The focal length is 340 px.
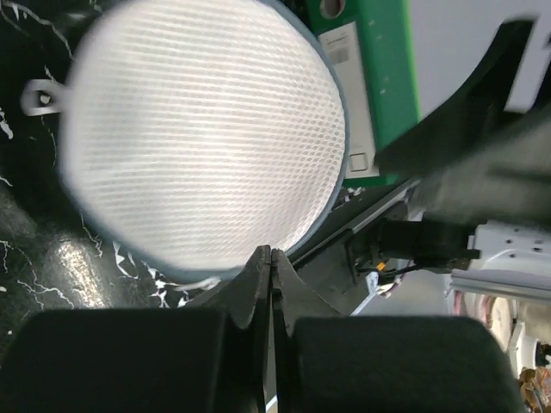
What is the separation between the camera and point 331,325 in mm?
33

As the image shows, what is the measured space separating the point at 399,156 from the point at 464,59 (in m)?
0.574

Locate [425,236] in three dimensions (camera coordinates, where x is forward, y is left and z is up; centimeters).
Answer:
(48.3, -21.5, -3.8)

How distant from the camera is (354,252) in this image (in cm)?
50.5

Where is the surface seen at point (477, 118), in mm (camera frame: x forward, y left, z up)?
(206, -124, 57)

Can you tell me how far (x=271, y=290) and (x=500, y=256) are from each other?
442 mm

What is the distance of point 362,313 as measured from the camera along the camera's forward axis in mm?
532

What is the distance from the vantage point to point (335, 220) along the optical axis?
488 millimetres

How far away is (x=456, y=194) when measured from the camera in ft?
0.501

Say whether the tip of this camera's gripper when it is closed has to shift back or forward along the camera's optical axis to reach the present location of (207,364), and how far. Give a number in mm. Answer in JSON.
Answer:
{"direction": "back", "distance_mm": 116}

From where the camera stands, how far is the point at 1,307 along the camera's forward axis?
0.220m

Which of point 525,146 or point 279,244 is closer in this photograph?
point 525,146

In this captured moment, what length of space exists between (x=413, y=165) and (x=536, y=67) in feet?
0.279

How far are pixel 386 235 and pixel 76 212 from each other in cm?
43.4

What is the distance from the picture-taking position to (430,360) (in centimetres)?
3.1

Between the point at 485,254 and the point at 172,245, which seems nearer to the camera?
the point at 172,245

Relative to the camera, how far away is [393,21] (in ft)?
1.725

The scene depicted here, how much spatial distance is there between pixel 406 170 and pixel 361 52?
0.245 meters

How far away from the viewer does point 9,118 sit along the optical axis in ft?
0.727

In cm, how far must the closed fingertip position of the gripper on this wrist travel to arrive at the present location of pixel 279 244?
10.3

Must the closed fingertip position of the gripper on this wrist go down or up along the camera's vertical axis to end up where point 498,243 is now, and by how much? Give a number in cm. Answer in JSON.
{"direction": "down", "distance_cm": 2.5}

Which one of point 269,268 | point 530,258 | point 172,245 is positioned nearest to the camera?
point 269,268

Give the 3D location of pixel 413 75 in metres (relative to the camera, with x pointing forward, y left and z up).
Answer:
(0.656, -0.269, 0.265)

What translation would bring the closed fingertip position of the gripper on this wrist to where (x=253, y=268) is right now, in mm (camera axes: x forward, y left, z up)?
(-38, 6, 0)

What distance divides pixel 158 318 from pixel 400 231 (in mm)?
529

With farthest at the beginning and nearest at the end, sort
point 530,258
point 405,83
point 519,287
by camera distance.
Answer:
point 519,287, point 405,83, point 530,258
